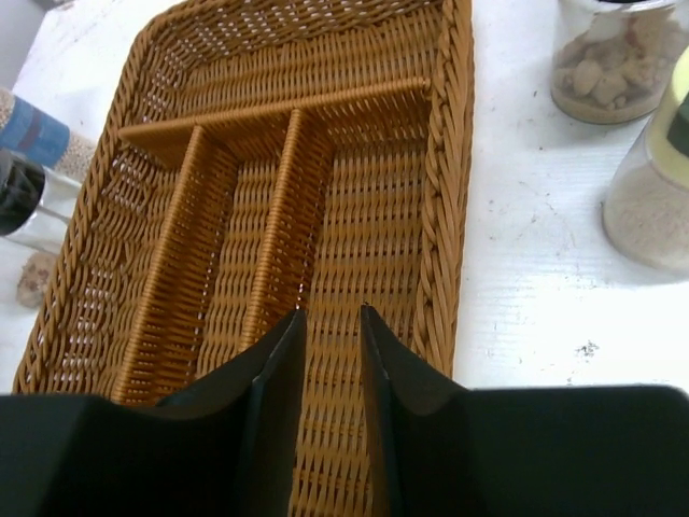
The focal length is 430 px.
Pixel (198, 224) has a depth from the camera of 11.9 inches.
A string stretched from pixel (198, 224) to pixel (61, 335) would measure 5.2 inches.
The z-distance from the camera to pixel (584, 360) is 8.3 inches.
